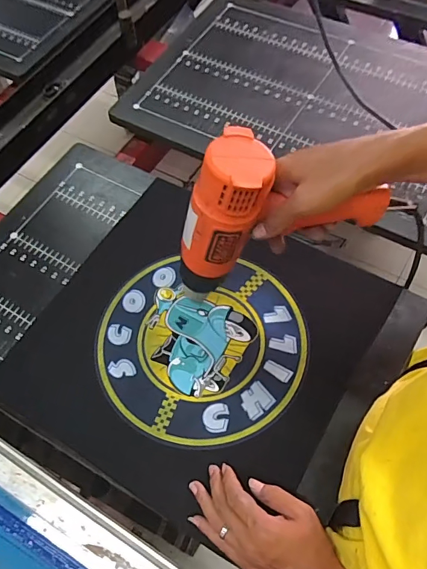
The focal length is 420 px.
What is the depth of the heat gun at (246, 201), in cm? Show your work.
Opposite edges: (188, 206), (388, 206)
True span ≈ 19.8 cm
Span in pixels = 388 − 188 = 200 px
Distance = focal length × true span / span in pixels = 420 × 19.8 / 200 = 41.6 cm
